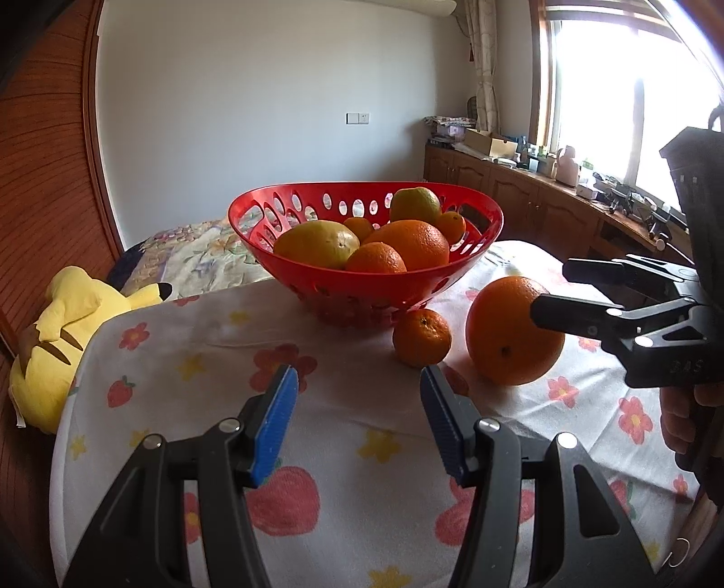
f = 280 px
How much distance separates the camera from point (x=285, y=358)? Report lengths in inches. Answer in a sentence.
In this image, the depth of point (x=285, y=358) is roughly 8.5 inches.

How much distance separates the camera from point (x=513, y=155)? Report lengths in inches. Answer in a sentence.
In this image, the depth of point (x=513, y=155) is roughly 55.9 inches.

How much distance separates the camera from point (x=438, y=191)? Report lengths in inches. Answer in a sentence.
In this image, the depth of point (x=438, y=191) is roughly 12.0 inches.

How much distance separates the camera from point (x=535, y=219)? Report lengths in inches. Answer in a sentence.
In this image, the depth of point (x=535, y=219) is roughly 48.7 inches.

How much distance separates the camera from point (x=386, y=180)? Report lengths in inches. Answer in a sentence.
In this image, the depth of point (x=386, y=180) is roughly 82.4 inches.

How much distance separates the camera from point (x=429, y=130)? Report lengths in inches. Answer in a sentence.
In this image, the depth of point (x=429, y=130) is roughly 75.5 inches.

